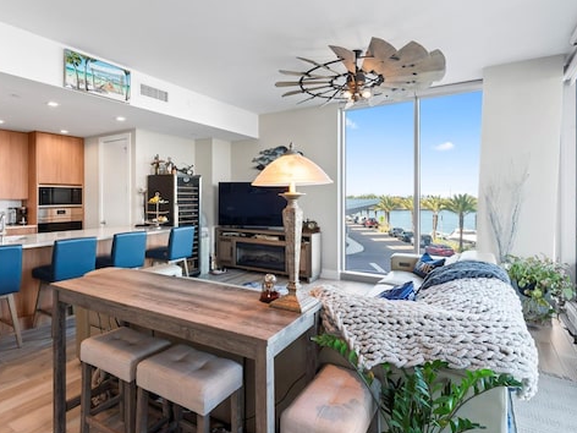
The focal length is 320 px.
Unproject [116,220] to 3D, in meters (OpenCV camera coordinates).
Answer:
(-2.97, 0.06, 5.47)

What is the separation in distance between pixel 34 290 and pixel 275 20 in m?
3.64

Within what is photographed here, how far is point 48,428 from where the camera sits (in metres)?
1.94

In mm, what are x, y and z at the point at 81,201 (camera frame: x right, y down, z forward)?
(-3944, -301, 5978)

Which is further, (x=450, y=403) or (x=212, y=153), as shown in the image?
(x=212, y=153)

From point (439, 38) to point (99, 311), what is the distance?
12.0 feet

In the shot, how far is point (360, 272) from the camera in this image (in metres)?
5.42

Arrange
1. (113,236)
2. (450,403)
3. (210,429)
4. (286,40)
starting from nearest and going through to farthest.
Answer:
1. (450,403)
2. (210,429)
3. (286,40)
4. (113,236)

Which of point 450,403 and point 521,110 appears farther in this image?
point 521,110

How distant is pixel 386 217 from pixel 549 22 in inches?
119

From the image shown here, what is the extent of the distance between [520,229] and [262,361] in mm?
3839

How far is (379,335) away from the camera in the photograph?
145 centimetres

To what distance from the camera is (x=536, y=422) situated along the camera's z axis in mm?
2164

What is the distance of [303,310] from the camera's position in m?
1.51

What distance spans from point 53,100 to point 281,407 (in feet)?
12.9

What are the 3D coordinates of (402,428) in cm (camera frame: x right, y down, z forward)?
(45, 84, 136)

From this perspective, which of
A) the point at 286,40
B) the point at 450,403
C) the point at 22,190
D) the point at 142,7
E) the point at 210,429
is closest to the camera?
the point at 450,403

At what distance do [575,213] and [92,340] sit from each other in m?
4.79

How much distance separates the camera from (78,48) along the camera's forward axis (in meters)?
3.07

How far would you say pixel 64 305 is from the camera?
1.92 metres

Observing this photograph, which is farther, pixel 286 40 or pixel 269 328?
pixel 286 40

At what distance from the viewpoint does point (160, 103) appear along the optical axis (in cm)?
406

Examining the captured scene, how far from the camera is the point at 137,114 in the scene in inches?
162
